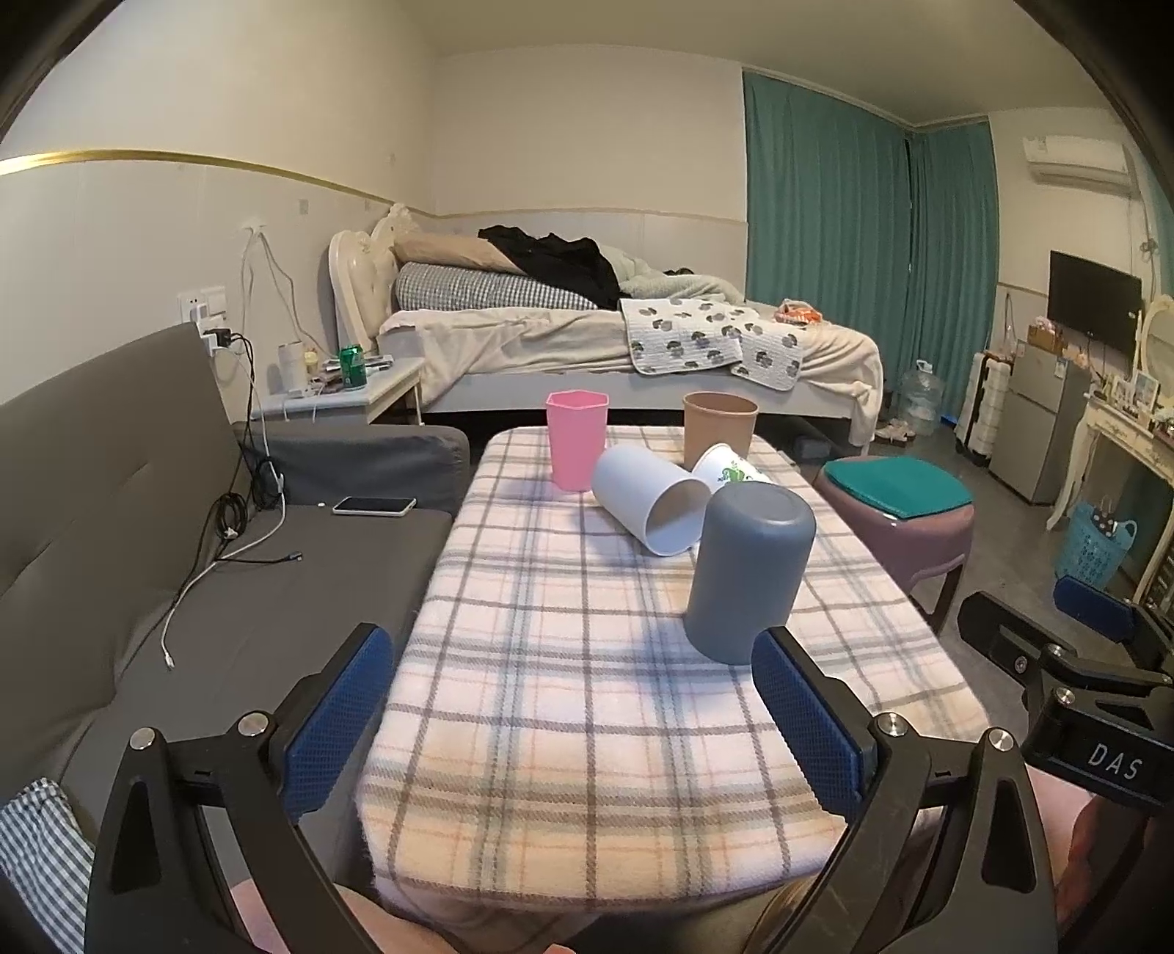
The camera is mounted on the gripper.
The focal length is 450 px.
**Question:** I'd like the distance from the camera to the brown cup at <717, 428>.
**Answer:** about 453mm

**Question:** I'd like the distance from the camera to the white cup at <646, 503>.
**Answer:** about 341mm

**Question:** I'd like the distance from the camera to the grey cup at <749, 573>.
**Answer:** about 232mm

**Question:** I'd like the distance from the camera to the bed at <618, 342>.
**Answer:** about 1468mm

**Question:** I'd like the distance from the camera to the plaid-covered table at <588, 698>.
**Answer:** about 244mm

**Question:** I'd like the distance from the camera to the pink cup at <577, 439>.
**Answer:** about 444mm

